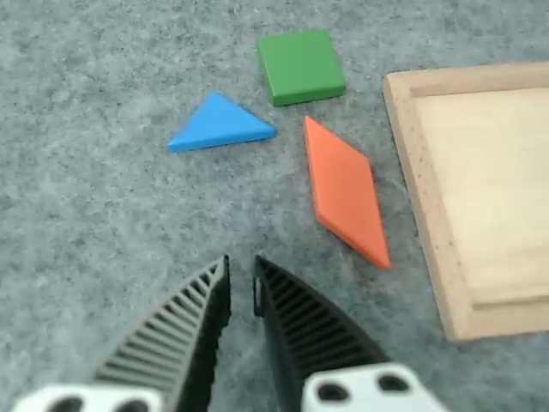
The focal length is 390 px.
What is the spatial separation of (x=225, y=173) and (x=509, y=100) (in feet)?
0.432

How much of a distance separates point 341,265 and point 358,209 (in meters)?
0.023

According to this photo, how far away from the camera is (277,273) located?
11.7 cm

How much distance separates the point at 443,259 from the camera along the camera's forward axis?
5.76 inches

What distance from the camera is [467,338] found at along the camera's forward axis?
0.139m

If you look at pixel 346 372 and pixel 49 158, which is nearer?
pixel 346 372

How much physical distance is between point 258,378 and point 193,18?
0.514 ft

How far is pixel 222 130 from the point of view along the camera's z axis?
163 millimetres

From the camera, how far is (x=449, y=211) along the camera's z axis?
155 mm

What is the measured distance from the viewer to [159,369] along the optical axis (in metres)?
0.083

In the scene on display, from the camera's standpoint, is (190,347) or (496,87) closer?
(190,347)

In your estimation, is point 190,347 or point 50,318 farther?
point 50,318

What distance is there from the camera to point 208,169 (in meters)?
0.161

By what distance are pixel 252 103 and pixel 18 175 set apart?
0.328ft

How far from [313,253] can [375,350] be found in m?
0.066

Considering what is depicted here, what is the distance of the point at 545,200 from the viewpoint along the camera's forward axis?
0.521ft

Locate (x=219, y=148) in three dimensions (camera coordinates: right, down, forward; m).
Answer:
(-0.020, -0.023, 0.166)

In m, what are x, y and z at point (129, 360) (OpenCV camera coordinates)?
(-0.030, 0.035, 0.087)

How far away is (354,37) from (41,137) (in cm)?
14.5

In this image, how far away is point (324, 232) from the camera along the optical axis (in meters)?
0.154

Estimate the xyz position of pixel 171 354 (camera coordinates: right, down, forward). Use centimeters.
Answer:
(-2.1, 3.4, 8.6)
